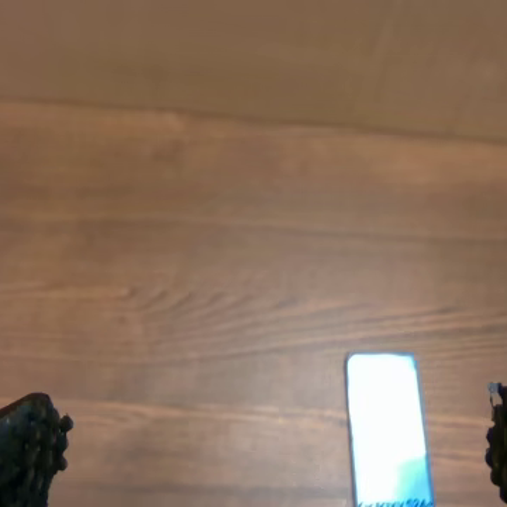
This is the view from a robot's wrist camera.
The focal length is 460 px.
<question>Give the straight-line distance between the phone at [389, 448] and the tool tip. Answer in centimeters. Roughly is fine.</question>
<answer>41 cm</answer>
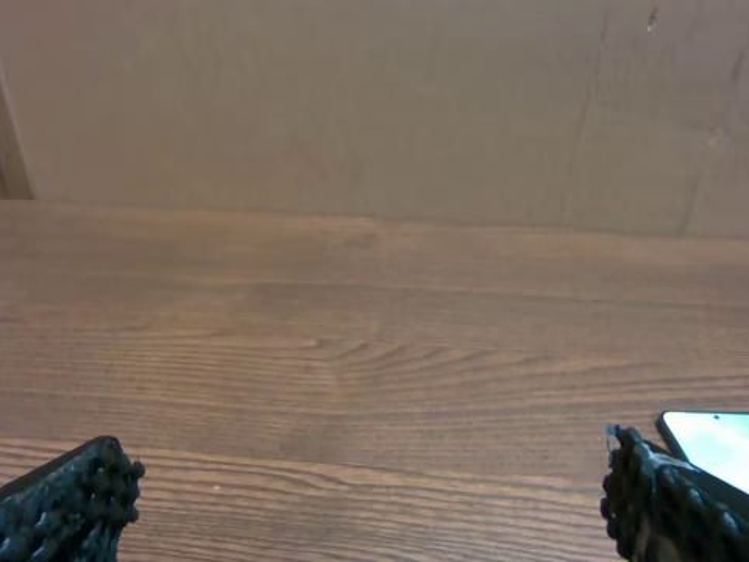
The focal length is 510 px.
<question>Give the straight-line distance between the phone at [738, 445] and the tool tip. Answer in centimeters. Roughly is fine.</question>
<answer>32 cm</answer>
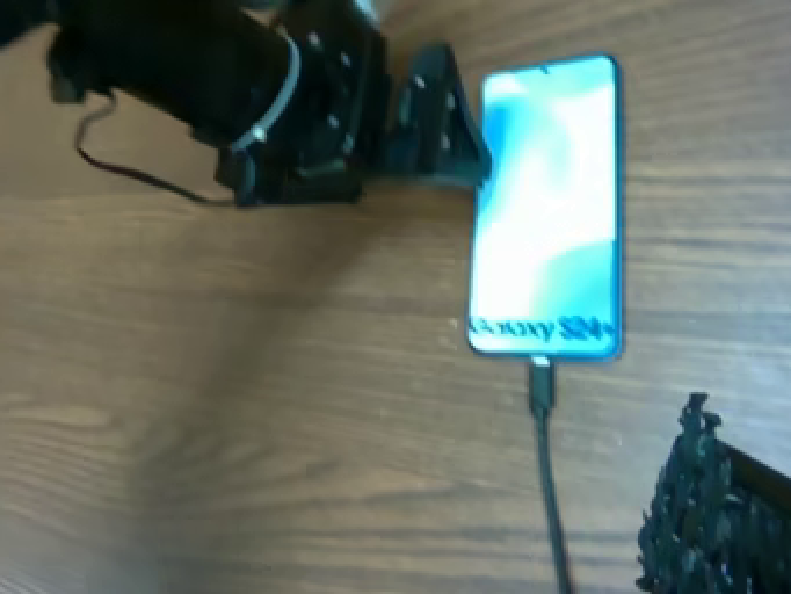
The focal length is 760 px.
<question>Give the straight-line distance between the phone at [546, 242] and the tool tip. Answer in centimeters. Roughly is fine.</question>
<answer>31 cm</answer>
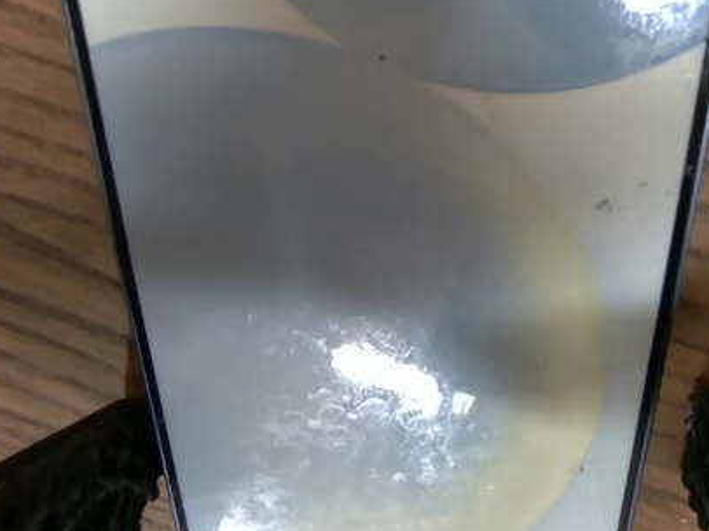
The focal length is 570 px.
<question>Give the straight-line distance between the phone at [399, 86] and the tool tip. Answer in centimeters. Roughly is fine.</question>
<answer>6 cm</answer>
